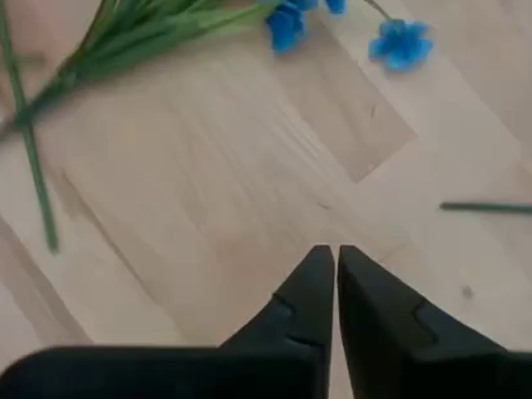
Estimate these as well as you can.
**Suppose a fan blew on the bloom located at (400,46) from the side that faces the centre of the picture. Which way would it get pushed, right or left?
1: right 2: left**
1: right

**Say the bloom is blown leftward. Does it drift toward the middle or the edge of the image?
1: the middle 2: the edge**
1: the middle

